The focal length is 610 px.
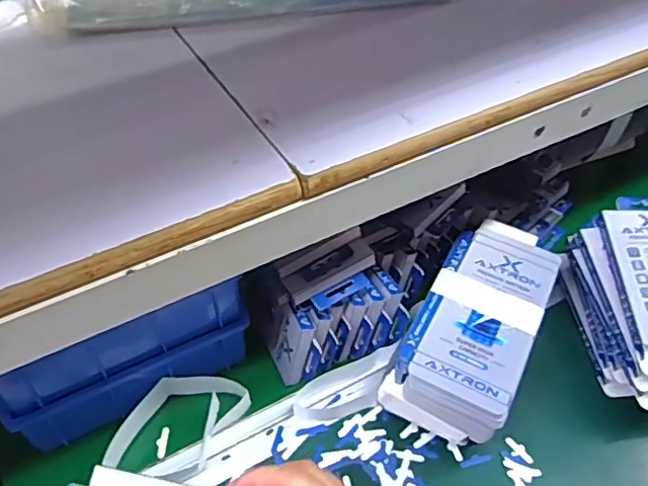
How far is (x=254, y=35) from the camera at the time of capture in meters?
0.504

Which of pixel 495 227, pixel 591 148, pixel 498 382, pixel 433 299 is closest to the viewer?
pixel 498 382

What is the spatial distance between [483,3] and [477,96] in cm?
10.0

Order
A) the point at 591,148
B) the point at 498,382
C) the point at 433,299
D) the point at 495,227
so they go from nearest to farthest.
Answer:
the point at 498,382, the point at 433,299, the point at 495,227, the point at 591,148

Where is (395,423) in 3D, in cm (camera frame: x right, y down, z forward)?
(6.0, 15.3, 50.3)

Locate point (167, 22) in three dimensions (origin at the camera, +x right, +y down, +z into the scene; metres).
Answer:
(-0.118, -0.164, 0.482)

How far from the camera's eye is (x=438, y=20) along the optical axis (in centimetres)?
63.2

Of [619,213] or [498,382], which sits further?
[619,213]

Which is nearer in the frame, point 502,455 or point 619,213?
point 502,455

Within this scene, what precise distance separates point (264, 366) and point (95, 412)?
0.146 meters

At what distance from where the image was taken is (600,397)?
1.718 ft

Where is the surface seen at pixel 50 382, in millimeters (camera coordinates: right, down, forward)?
(-198, 101, 438)

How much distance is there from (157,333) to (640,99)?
1.382 feet

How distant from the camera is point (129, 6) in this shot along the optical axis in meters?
0.481

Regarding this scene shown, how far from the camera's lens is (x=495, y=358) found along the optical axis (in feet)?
1.512

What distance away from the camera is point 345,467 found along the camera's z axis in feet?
1.561

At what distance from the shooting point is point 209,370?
50.9 centimetres

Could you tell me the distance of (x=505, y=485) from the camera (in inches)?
18.50

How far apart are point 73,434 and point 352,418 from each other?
22.7 centimetres

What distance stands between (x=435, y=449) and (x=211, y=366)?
199mm

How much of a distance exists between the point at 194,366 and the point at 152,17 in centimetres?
27.2

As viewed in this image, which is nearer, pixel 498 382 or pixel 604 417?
pixel 498 382

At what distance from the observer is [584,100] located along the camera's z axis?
472mm
